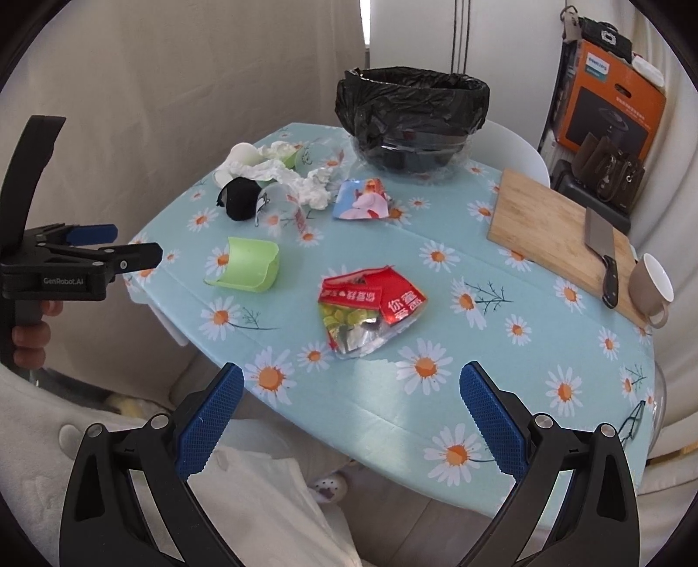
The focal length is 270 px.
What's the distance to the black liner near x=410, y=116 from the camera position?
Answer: Approx. 31.5cm.
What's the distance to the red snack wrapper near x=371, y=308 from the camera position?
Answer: Approx. 28.6cm.
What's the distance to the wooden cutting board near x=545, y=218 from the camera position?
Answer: Approx. 36.4cm.
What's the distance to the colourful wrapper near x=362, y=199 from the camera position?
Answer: Approx. 37.8cm.
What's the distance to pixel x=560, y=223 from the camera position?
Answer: Approx. 35.7cm.
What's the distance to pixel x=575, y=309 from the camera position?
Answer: Approx. 28.0cm.
